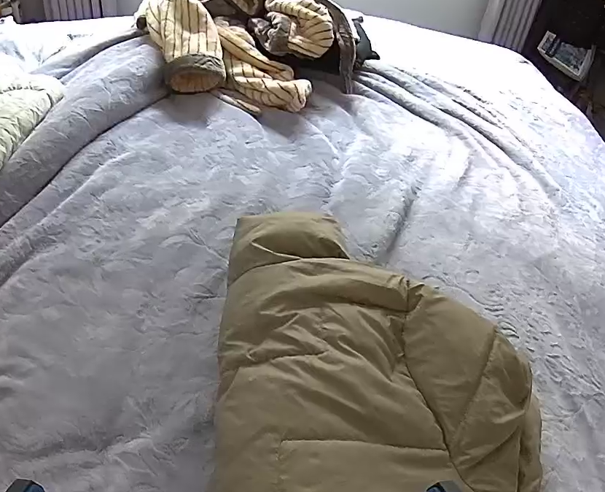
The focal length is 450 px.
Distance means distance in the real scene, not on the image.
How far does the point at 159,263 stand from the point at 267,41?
568 mm

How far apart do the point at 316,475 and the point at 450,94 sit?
3.144ft

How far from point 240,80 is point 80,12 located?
4.139 ft

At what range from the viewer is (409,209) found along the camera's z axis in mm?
673

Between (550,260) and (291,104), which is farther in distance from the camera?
(291,104)

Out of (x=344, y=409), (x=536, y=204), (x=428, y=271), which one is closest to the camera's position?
(x=344, y=409)

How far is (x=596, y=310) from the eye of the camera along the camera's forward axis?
600 millimetres

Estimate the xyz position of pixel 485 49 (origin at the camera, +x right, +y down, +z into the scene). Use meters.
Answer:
(0.631, -0.697, 1.356)

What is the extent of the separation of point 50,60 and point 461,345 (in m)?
1.022

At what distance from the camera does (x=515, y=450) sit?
1.108ft

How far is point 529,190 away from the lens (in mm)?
793

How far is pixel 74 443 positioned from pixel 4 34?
4.133 feet

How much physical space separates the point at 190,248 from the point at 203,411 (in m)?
0.222

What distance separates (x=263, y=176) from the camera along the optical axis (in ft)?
2.226

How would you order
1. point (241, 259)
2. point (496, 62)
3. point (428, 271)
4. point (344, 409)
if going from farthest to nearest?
point (496, 62), point (428, 271), point (241, 259), point (344, 409)

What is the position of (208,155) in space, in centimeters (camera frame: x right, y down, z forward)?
(-14.7, -15.0, 71.3)

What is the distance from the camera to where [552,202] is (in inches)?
31.00

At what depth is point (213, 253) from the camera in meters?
0.554

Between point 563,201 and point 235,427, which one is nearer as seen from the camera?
point 235,427

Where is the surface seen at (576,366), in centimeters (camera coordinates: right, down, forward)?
(37.9, 13.6, 52.0)

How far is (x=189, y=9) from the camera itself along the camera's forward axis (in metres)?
0.850

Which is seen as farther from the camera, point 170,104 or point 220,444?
point 170,104

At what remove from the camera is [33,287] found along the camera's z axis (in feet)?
1.605
